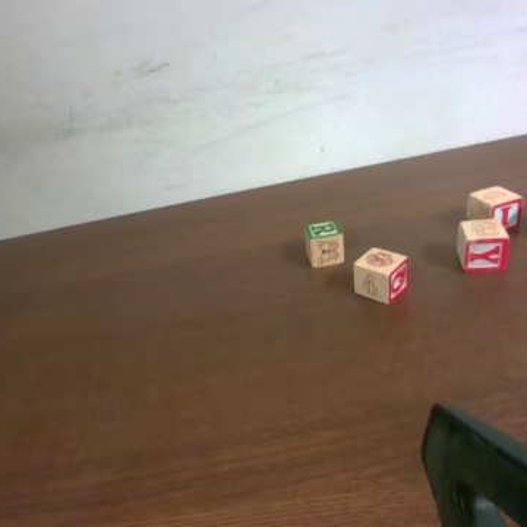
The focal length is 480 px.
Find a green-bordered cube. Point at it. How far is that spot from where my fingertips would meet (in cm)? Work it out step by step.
Where the fingertips would meet: at (190, 432), depth ≈ 9.5 cm
Green-bordered cube: at (321, 233), depth ≈ 42.6 cm
Forward = object depth - fingertip depth = 42.6 - 9.5 = 33.1 cm
Right of the fingertips ≈ 11.4 cm
Down from the fingertips ≈ -6.1 cm
Total distance = √(forward² + right² + down²) = √(33.1² + 11.4² + (-6.1)²) = 35.5 cm
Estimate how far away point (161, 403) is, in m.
0.332
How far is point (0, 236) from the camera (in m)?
0.645
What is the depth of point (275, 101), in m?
0.562
